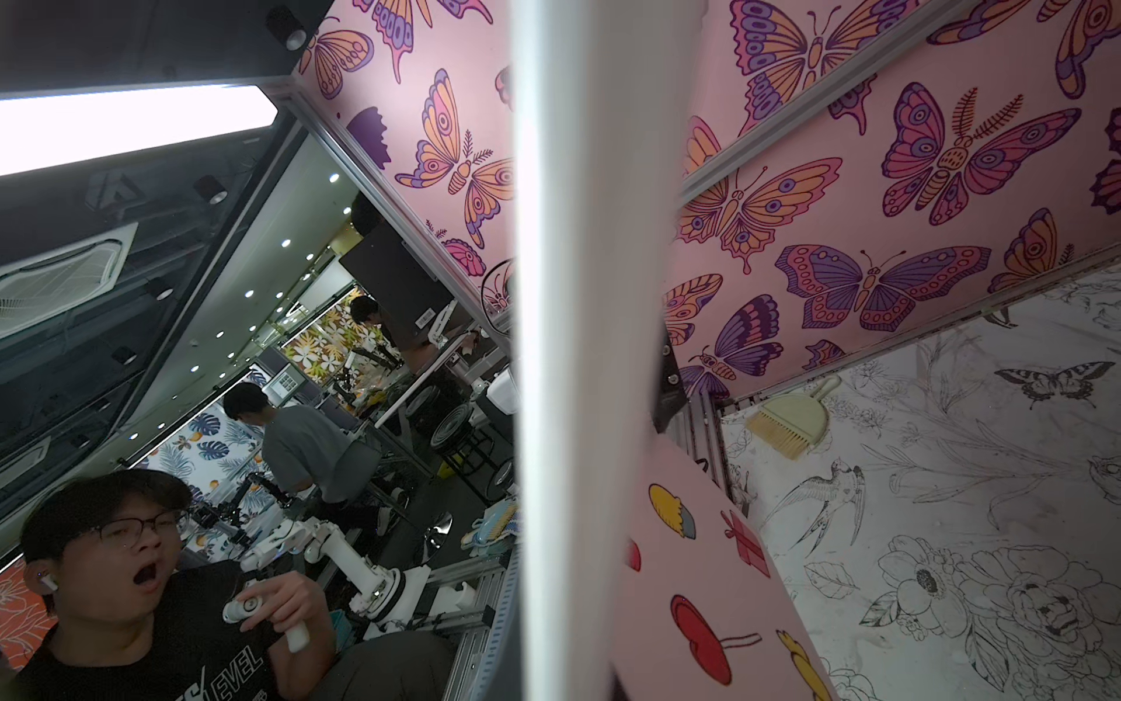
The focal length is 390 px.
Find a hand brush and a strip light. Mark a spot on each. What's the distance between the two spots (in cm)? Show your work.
Hand brush: pixel (788, 422), depth ≈ 67.1 cm
Strip light: pixel (192, 113), depth ≈ 50.8 cm
Gap in the image plane ≈ 95.7 cm
Depth gap = 67.1 − 50.8 = 16.3 cm
Straight-line distance = √(gap in the image plane² + depth gap²) = √(95.7² + 16.3²) = 97.1 cm
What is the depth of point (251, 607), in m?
0.75
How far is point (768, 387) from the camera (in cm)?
80.7
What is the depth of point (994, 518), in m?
0.42
